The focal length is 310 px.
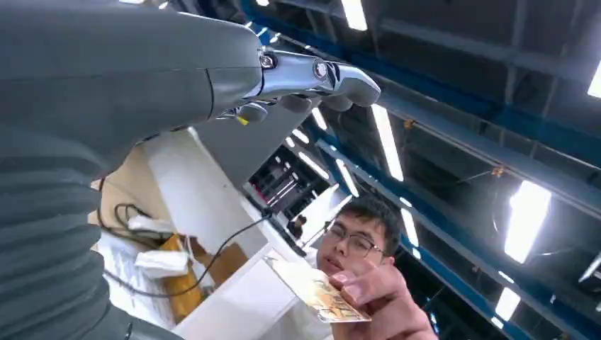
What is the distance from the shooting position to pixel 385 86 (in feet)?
10.20

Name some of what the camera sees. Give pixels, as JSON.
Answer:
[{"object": "card", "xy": [316, 292]}]
